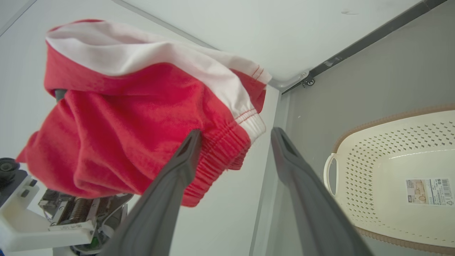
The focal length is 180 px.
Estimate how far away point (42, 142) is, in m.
0.121
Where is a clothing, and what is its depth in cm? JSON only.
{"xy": [155, 87], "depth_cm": 12.5}
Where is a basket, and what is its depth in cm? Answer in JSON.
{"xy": [394, 155], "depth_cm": 46.9}
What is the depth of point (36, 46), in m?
0.609
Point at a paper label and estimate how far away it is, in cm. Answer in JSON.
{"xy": [425, 188], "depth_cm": 39.0}
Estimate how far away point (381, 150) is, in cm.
47.3
